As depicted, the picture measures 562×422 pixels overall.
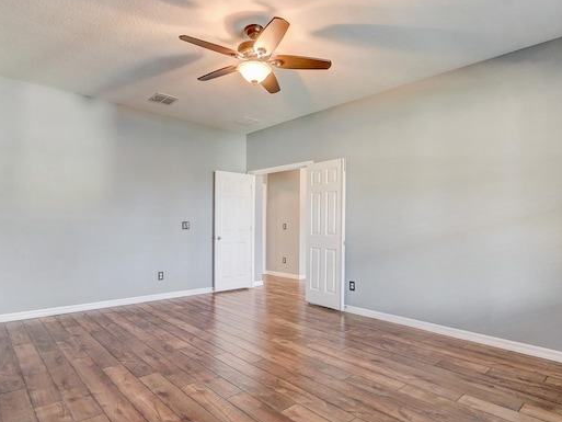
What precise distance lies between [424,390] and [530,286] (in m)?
1.56

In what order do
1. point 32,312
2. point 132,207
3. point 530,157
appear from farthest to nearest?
1. point 132,207
2. point 32,312
3. point 530,157

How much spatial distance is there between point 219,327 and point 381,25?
3417mm

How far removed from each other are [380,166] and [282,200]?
3.71 m

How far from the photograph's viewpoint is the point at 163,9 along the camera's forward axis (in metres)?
2.64

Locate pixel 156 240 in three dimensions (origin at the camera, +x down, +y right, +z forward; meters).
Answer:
(0.45, -1.90, 5.24)

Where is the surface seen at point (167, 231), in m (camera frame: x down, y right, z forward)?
(0.32, -1.78, 5.37)

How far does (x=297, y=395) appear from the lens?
2440mm

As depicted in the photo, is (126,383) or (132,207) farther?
(132,207)

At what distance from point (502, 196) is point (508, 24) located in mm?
1534

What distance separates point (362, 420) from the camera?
2.15 m

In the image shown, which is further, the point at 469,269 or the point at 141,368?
the point at 469,269

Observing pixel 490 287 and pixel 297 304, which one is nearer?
pixel 490 287

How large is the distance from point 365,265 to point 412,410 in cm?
234

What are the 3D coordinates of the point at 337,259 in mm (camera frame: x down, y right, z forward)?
(659, 781, 4765)

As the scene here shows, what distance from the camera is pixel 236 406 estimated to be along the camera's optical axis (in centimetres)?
229

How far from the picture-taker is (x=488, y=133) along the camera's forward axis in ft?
11.6

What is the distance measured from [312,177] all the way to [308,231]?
0.83 m

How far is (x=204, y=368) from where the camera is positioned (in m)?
2.84

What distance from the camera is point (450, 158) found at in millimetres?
3811

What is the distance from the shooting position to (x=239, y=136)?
6.39 meters

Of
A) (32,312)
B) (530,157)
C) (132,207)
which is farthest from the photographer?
(132,207)

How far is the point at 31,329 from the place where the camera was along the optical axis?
12.3 feet
